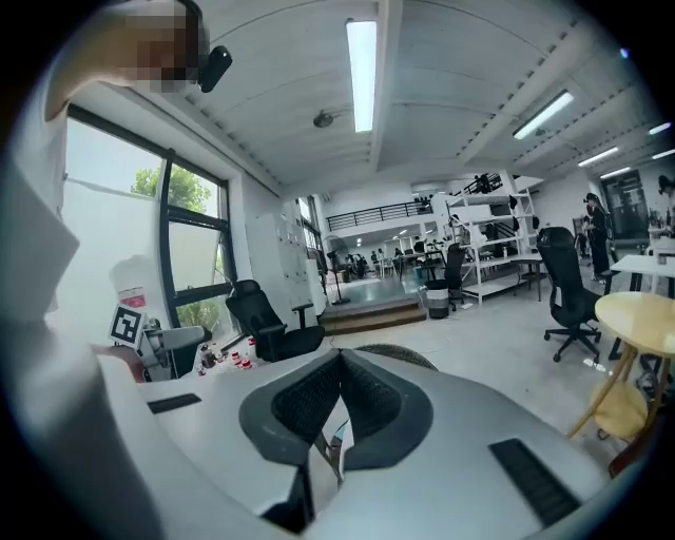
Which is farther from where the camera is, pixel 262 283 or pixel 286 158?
pixel 286 158

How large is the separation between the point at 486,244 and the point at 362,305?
2.533 metres

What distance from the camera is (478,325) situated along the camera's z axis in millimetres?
1602

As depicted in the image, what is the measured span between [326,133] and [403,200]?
4.276m

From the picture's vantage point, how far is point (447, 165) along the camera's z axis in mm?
2609

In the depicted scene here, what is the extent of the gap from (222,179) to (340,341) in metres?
2.868

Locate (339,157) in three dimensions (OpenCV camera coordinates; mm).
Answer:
(-32, -1913, 2403)

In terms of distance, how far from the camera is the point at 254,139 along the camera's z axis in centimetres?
158.5

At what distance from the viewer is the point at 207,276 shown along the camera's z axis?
1575 mm

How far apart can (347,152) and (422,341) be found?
3004 mm

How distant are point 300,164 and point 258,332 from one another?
261.5 centimetres

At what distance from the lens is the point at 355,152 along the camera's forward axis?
232.1 centimetres

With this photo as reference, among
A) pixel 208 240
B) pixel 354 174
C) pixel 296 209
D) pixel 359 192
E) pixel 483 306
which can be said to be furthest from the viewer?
pixel 359 192

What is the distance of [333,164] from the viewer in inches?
101.48

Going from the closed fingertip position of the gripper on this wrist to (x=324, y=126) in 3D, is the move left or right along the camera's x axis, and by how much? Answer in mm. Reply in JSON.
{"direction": "left", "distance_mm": 161}

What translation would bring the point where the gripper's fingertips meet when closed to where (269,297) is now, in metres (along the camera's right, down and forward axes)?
(-0.869, 0.301, 1.732)

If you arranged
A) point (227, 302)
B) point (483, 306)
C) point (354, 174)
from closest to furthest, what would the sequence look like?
1. point (227, 302)
2. point (483, 306)
3. point (354, 174)

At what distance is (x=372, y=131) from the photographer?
1.768 m

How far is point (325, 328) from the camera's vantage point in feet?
8.227

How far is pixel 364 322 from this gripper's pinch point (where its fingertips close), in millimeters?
2544

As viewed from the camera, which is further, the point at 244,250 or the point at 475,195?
the point at 475,195

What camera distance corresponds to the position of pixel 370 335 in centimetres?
215.6

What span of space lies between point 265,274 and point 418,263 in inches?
188.71

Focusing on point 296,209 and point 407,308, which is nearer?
point 407,308

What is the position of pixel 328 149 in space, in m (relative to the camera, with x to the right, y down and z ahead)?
(-0.194, -1.877, 2.140)

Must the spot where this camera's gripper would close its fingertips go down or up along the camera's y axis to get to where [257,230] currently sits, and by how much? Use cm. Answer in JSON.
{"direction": "up", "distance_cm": 53.1}

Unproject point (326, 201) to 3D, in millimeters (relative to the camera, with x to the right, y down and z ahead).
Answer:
(-529, -2455, 5537)
